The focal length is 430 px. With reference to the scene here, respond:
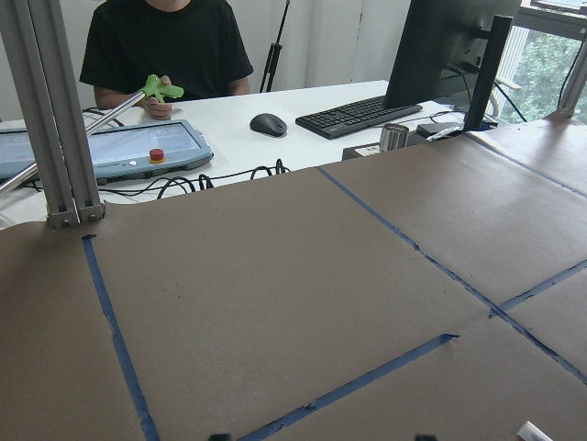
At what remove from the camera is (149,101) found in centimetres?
113.9

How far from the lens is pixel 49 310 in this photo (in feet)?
1.495

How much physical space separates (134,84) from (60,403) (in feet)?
3.895

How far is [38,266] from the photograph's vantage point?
1.675 feet

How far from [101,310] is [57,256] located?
4.63 inches

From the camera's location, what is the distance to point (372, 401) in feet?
1.297

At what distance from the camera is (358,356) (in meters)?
0.437

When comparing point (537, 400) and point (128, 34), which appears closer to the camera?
point (537, 400)

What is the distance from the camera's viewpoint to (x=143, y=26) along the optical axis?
1.273m

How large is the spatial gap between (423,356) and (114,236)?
413mm

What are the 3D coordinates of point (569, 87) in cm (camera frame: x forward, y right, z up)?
(110.8, 71.8, 35.3)

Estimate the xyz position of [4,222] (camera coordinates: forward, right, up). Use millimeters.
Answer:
(726, -495, 0)

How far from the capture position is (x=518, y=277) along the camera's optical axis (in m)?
0.563

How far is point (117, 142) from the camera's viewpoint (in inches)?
38.20

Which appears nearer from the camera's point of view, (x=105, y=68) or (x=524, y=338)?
(x=524, y=338)

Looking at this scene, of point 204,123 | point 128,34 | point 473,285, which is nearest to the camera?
point 473,285

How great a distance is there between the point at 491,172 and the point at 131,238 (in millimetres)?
664

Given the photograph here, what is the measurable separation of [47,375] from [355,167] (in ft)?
1.917

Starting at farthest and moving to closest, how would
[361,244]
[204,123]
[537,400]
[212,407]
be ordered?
[204,123] > [361,244] > [537,400] > [212,407]

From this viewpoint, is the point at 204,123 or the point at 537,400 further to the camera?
the point at 204,123

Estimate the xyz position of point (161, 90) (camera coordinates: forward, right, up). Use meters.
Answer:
(1.149, -0.355, 0.356)

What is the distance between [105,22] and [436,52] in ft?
3.097

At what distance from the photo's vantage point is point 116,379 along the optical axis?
1.291 feet
